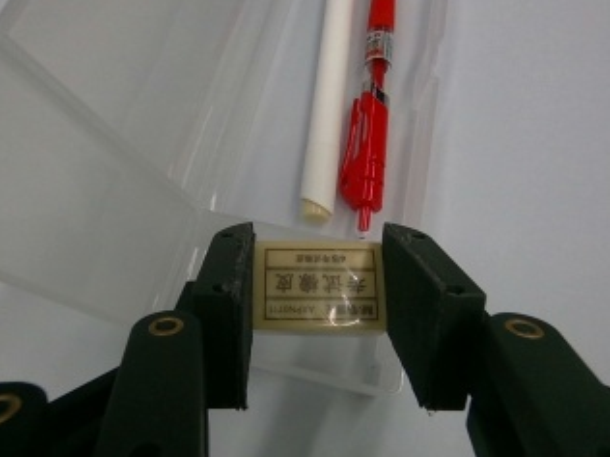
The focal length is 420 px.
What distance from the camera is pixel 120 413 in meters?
0.049

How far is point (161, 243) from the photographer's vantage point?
13.3 centimetres

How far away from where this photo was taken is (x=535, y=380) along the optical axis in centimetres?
5.9

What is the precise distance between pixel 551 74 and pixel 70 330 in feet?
0.730

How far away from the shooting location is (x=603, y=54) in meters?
0.196

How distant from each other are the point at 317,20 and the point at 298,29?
0.036 feet

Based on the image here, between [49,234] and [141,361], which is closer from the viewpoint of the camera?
[141,361]

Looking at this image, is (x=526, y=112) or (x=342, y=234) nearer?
(x=342, y=234)

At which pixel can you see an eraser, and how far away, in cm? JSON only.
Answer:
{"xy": [319, 294], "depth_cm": 9.6}

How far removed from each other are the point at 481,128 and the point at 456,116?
11mm

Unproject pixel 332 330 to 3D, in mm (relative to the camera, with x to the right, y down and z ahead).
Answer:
(6, 23, 94)

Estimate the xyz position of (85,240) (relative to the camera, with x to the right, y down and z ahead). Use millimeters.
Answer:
(-55, 3, 102)

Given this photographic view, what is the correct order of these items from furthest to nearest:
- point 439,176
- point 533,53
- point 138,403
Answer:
point 533,53, point 439,176, point 138,403

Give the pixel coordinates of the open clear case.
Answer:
(55, 191)

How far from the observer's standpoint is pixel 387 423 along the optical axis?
0.134 metres

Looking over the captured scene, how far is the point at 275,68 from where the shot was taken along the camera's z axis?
0.613 ft

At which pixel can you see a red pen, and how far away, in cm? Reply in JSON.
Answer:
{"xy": [367, 143], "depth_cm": 16.1}

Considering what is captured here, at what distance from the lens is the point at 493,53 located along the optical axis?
195 millimetres

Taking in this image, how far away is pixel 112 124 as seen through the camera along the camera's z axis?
6.81 inches

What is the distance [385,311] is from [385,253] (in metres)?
0.013
